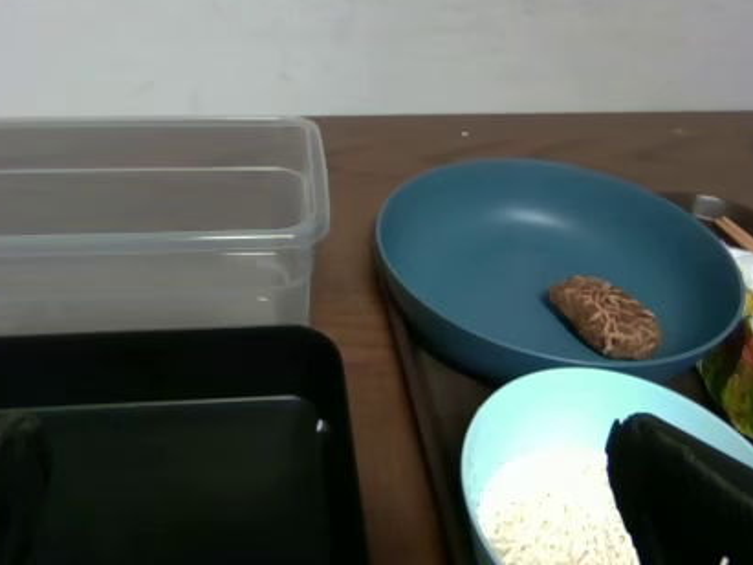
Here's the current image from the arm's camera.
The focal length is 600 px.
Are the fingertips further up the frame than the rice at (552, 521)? yes
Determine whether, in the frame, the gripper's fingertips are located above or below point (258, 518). above
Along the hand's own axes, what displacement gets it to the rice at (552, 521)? right 87 millimetres, down 133 millimetres and forward 91 millimetres
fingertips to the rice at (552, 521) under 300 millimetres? yes
